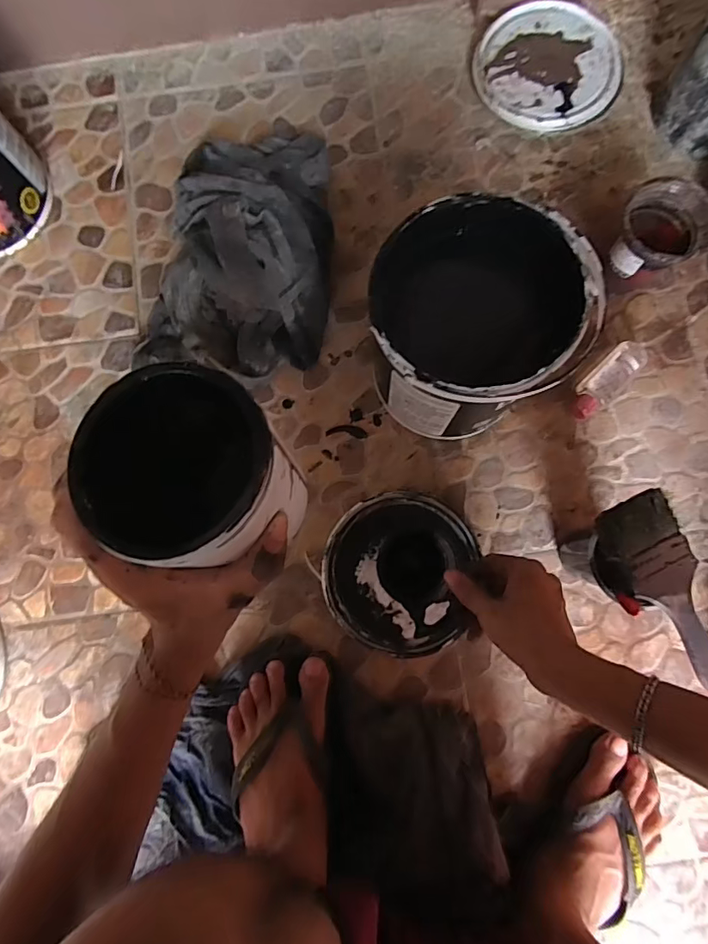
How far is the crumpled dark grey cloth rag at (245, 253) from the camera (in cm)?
56.2
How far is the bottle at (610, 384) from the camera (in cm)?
56.3
